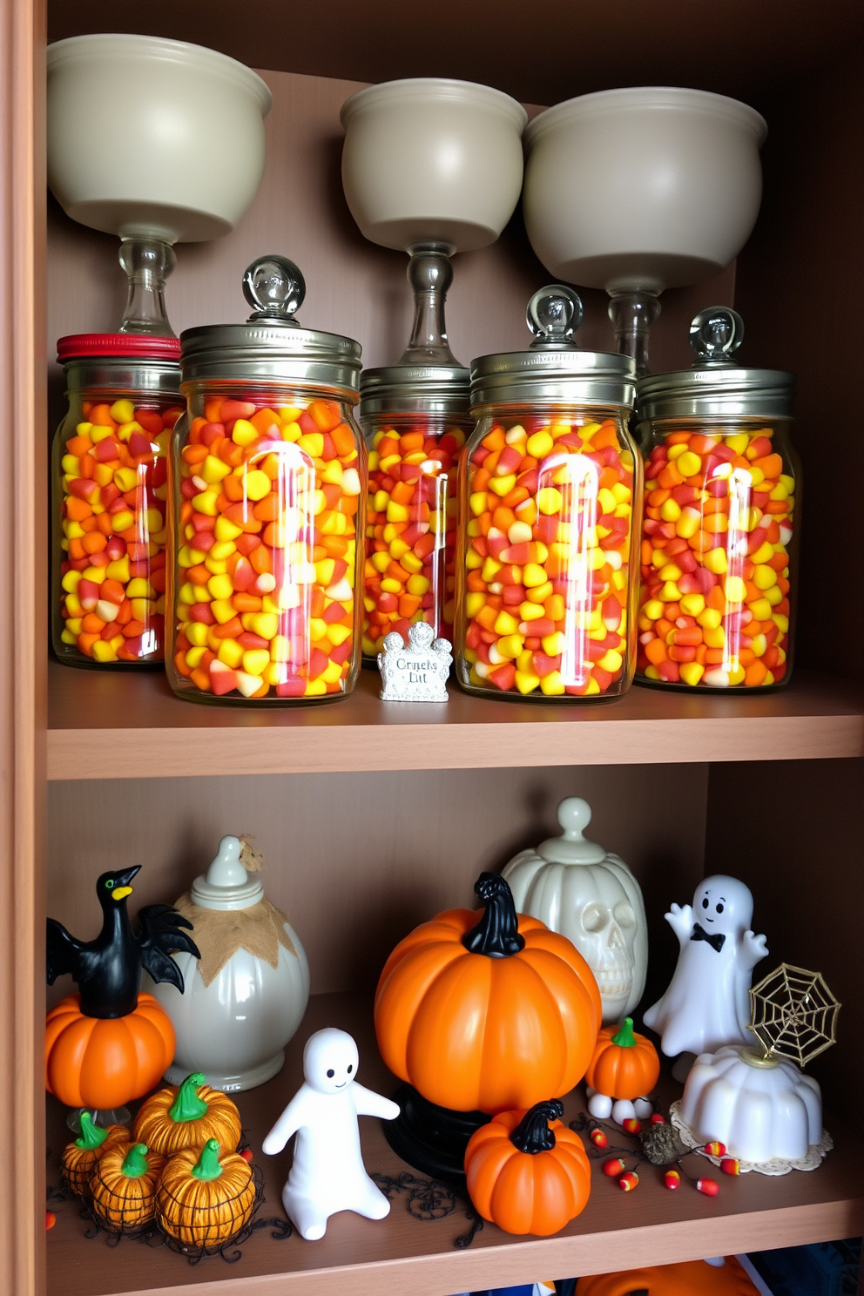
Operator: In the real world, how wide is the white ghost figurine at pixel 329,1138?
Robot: roughly 0.07 metres
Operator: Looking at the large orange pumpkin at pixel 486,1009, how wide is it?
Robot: roughly 0.13 metres
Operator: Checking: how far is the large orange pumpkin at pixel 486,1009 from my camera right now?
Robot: roughly 0.87 metres
